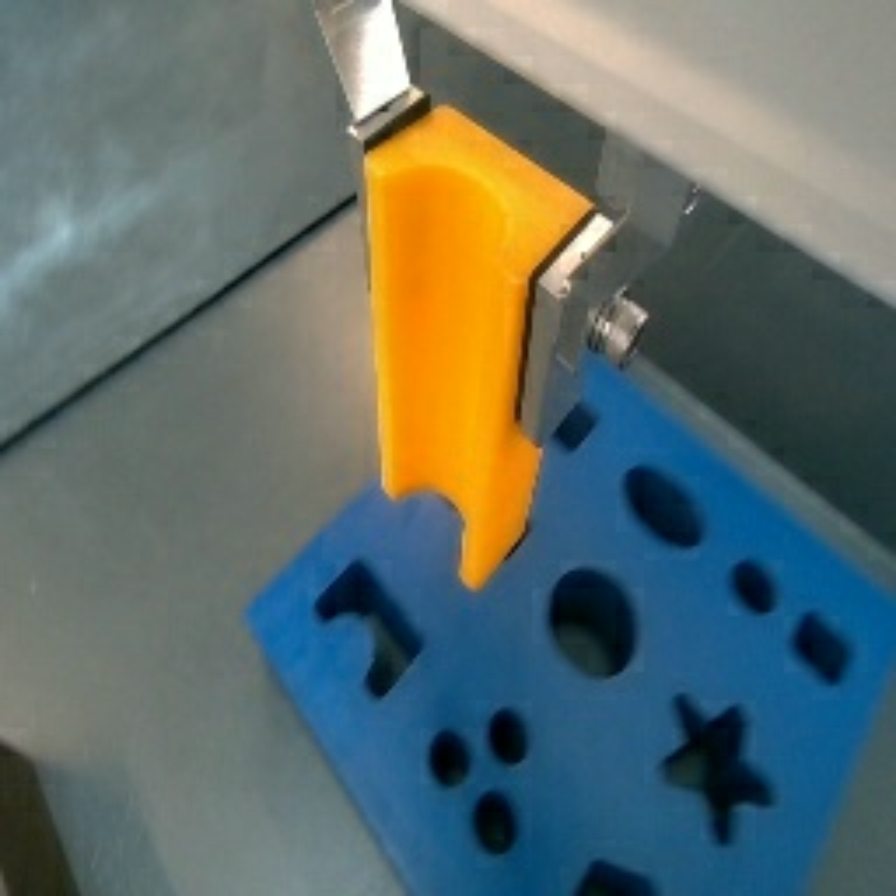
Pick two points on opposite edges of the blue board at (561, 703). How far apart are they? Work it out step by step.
Physical size ≈ 24.1 cm
Edges: (368, 822), (822, 545)
Size in pixels = √((822 − 368)² + (822 − 545)²) = 532 px
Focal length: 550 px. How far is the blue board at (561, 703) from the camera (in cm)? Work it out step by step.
Depth = focal length × physical size ÷ size in pixels = 550 × 24.1 ÷ 532 = 24.9 cm
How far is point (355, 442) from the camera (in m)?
0.37
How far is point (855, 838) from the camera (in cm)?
25.7
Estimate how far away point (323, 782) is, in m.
0.27
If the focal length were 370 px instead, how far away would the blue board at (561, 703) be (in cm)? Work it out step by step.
Depth = focal length × physical size ÷ size in pixels = 370 × 24.1 ÷ 532 = 16.8 cm
